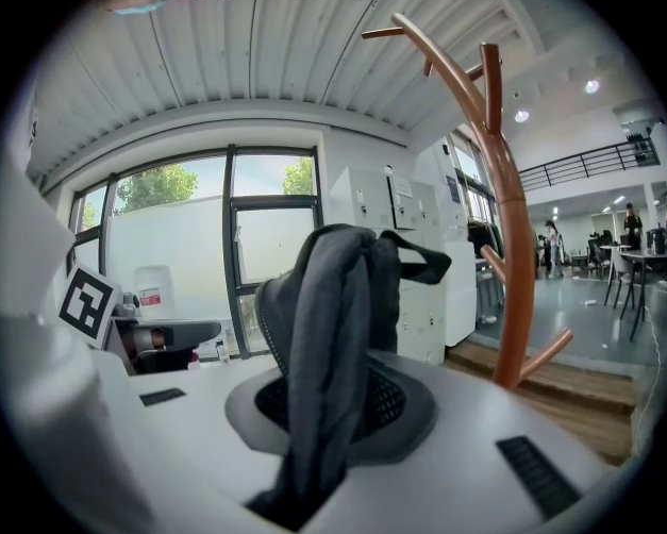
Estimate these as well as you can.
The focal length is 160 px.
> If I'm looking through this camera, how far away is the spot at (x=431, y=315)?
1201 millimetres
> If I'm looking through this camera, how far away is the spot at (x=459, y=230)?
2082 millimetres
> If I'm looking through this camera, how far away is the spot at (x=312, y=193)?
1645 millimetres
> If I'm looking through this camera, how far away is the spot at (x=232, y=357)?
1314 millimetres
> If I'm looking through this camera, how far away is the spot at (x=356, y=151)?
1508 millimetres
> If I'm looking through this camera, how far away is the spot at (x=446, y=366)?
1210 millimetres
